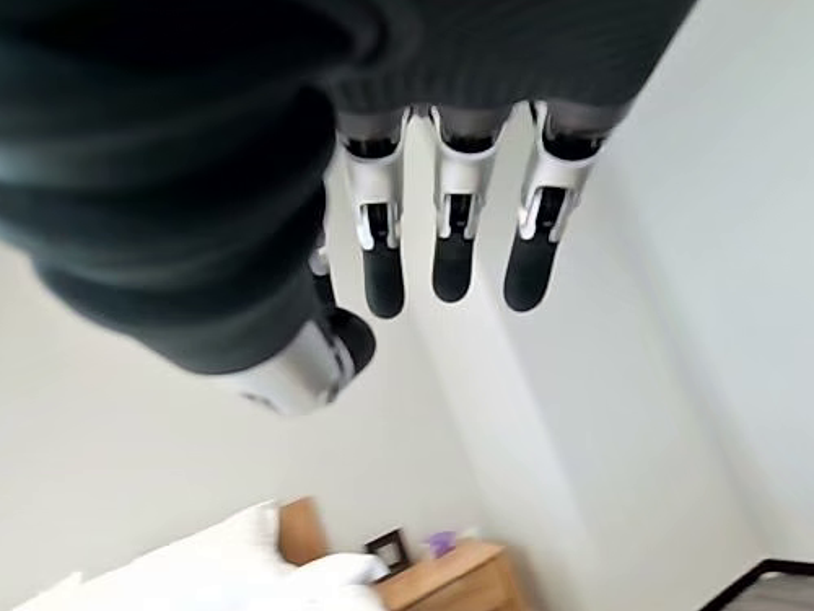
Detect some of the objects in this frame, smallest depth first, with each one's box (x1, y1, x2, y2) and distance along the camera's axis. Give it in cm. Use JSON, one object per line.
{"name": "wooden headboard", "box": [278, 497, 329, 565], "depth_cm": 174.2}
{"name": "purple object", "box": [427, 531, 457, 559], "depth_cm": 180.0}

